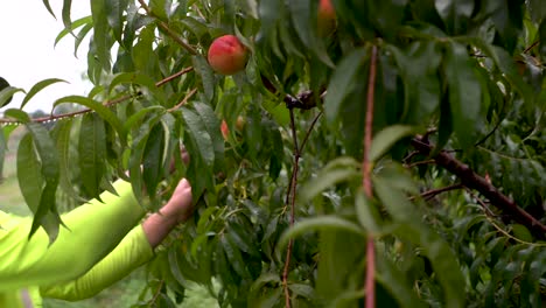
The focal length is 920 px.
**Question:** What's the end-to-end length of the green leaf seen at (x=50, y=180), in centimeters? Digits only.
**Answer:** 16

**Question:** Does the thin twig seen at (x=439, y=191) or the green leaf seen at (x=50, y=180) sit farther from the camera?
**Answer:** thin twig

**Question:** Teleop here, how wide is the ripe peach seen at (x=228, y=55) so I can set the jaws, in centimeters? Digits only.
**Answer:** 6

